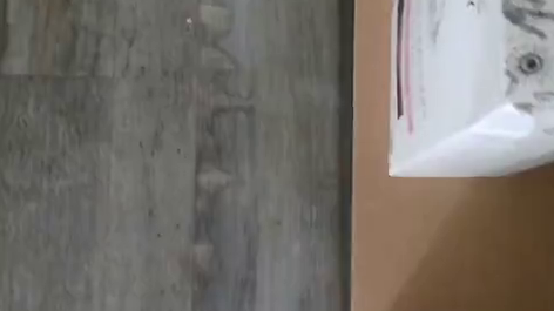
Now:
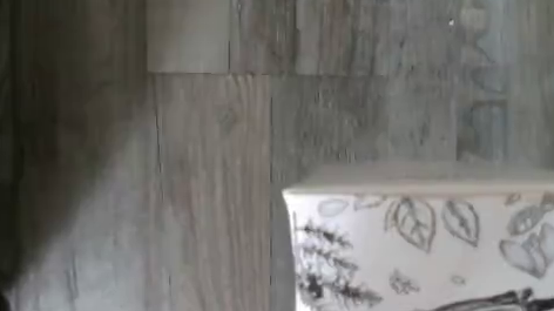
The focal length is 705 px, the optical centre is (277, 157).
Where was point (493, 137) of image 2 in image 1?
[238, 150]
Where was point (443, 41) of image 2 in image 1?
[179, 40]
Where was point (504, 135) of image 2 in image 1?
[251, 147]
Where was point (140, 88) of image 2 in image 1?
out of view
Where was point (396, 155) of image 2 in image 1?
[121, 170]
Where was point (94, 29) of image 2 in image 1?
out of view
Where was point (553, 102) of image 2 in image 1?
[307, 110]
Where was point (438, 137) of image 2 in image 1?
[173, 149]
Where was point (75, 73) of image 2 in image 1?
out of view
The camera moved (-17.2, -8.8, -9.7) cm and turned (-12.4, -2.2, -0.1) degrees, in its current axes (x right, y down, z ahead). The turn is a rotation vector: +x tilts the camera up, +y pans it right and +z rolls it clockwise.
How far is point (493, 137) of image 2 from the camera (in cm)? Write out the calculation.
Match in image 1: (238, 150)
Lens distortion: small
Corrected for the turn = (238, 150) rotated by (12.4, 2.2, 0.1) degrees = (265, -5)
Shift in x = 265 - 493 = -228 px
Pixels from centre = 265 - 277 = -12 px
Depth = (focal length × move right - pixels from centre × move ahead) / shift = (705 × (-17.2) - (-12) × (-9.7)) / (-228) = (-12126 - 116.4) / (-228) = -12242.4 / (-228) = 53.7 cm
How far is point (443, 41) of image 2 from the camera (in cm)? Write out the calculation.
Match in image 1: (179, 40)
Lens distortion: small
Corrected for the turn = (179, 40) rotated by (12.4, 2.2, 0.1) degrees = (202, -124)
Shift in x = 202 - 443 = -241 px
Pixels from centre = 202 - 277 = -75 px
Depth = (focal length × move right - pixels from centre × move ahead) / shift = (705 × (-17.2) - (-75) × (-9.7)) / (-241) = (-12126 - 727.5) / (-241) = -12853.5 / (-241) = 53.3 cm
